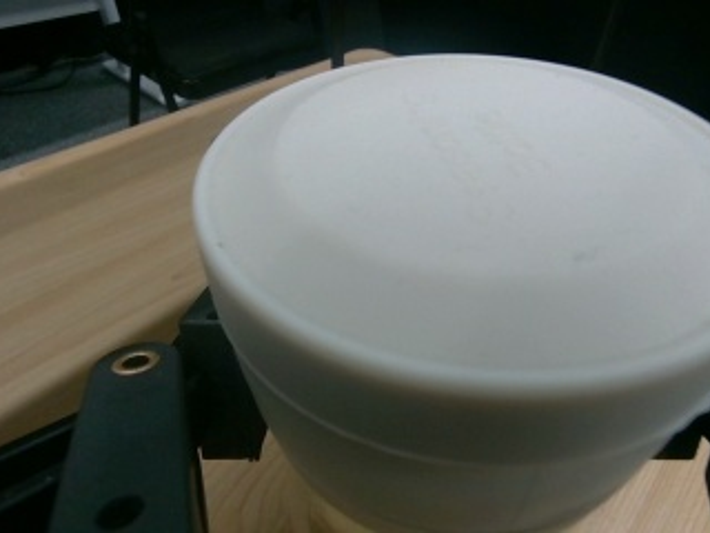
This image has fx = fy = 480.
Distance of point (36, 87) from camera < 0.9 metres?
[A] No
[B] Yes
Answer: A
quick q: point (12, 147) under 2 metres from the cam?
[A] No
[B] Yes
Answer: B
Which sits in front relative to the camera, point (254, 45) or point (114, 387)?
[A] point (254, 45)
[B] point (114, 387)
Answer: B
Check: point (107, 69) nearer than 2.8 metres to camera?
[A] Yes
[B] No
Answer: A
I want the one farther from the camera, point (214, 29) or point (38, 107).
[A] point (214, 29)
[B] point (38, 107)
Answer: B
Estimate the true distance between point (38, 107) and point (254, 45).
[A] 0.30 metres
[B] 0.89 metres
[C] 0.52 metres
Answer: B
